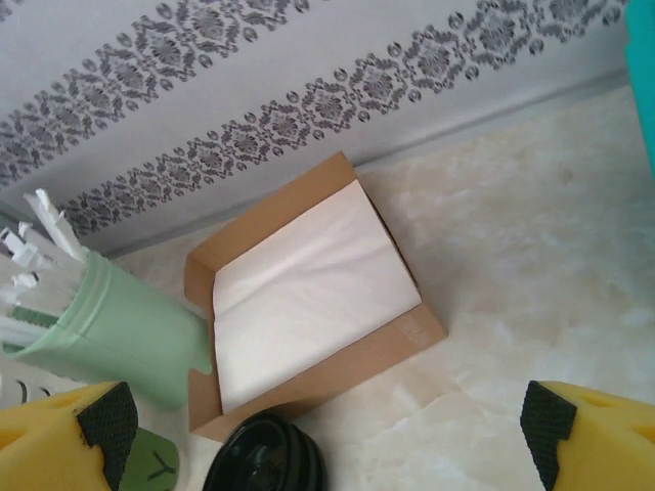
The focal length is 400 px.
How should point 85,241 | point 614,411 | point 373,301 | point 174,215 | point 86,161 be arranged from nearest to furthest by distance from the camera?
1. point 614,411
2. point 373,301
3. point 86,161
4. point 174,215
5. point 85,241

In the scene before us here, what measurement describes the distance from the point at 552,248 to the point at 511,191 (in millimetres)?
69

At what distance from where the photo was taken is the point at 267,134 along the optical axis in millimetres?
487

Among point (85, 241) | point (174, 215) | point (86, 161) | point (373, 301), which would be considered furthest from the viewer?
point (85, 241)

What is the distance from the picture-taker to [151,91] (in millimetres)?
453

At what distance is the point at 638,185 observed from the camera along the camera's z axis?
0.295 meters

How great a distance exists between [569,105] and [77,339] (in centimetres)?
47.4

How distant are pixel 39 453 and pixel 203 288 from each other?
386 mm

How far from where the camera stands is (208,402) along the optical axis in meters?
0.344

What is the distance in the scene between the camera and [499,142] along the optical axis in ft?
1.268

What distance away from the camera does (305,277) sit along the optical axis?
39.2cm

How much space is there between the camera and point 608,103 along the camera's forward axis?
0.348 m

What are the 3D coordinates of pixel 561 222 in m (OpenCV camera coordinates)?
(0.181, -0.021, 0.310)

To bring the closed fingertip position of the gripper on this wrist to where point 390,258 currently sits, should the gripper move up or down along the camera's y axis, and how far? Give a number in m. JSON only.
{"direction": "up", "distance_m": 0.028}

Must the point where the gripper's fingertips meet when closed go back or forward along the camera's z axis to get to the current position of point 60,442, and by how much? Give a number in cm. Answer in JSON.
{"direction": "back", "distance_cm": 2.4}

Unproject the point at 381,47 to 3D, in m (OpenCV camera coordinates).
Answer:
(0.052, -0.197, 0.389)

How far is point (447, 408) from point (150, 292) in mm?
280

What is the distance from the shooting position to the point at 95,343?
0.323 meters

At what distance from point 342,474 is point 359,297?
0.446ft

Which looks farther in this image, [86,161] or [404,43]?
[86,161]

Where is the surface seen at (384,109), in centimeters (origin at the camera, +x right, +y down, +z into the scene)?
(6.3, -15.5, 44.5)

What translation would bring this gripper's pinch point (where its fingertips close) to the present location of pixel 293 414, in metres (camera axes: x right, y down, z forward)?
(-0.029, 0.099, 0.234)

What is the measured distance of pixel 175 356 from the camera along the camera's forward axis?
379 millimetres

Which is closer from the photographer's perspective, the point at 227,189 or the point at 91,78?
the point at 91,78

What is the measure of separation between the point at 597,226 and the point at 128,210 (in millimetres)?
616

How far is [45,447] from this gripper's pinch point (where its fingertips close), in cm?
5.5

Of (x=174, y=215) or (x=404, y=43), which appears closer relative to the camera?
(x=404, y=43)
